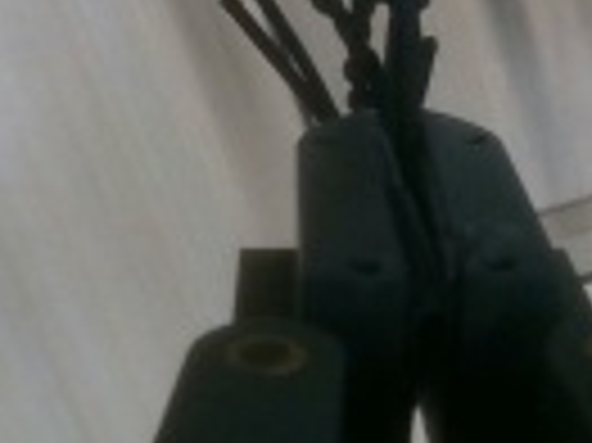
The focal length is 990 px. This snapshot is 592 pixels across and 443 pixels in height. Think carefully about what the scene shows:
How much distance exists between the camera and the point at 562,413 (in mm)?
69

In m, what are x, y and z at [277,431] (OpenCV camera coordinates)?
(-0.001, 0.014, 0.066)

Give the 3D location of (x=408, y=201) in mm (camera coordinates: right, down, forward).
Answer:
(11, -2, 97)

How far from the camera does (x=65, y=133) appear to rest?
0.238 m

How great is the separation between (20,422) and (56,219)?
0.060 m

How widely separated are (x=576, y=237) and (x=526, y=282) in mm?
178

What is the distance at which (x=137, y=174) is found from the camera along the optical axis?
243mm

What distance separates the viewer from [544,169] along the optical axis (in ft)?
0.797

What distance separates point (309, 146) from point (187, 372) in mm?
40

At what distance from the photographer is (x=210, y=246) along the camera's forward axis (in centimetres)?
25.0

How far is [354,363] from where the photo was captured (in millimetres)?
80

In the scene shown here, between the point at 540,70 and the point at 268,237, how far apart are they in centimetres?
7.8

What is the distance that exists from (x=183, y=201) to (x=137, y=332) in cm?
3.9

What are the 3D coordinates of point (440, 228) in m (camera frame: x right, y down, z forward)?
(0.013, 0.000, 0.089)

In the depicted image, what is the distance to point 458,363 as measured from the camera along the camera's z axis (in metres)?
0.080

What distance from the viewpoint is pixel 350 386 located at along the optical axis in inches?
3.17

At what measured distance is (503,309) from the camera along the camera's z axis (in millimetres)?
79

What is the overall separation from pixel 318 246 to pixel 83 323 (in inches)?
7.24
